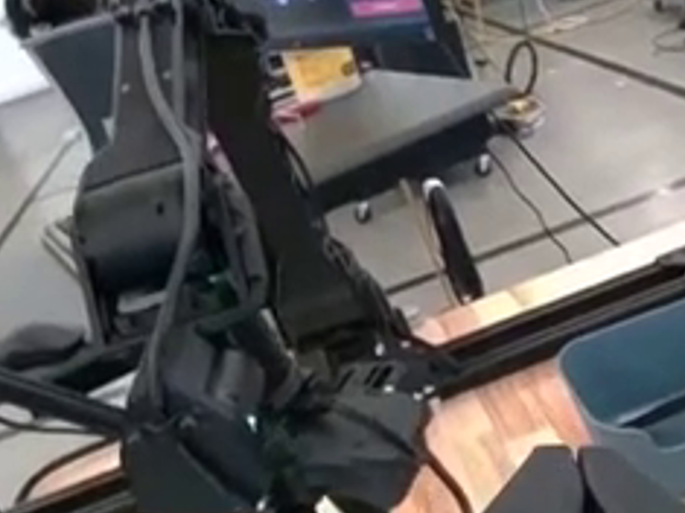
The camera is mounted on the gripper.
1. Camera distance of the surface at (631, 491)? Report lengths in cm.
8.5
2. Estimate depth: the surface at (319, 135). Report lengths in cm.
140.4
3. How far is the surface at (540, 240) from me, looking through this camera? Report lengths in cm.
329.8
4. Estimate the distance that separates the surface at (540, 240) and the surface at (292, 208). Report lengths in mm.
2637
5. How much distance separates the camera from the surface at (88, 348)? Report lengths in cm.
113.4
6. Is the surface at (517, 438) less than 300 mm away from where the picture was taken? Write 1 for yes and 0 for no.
0
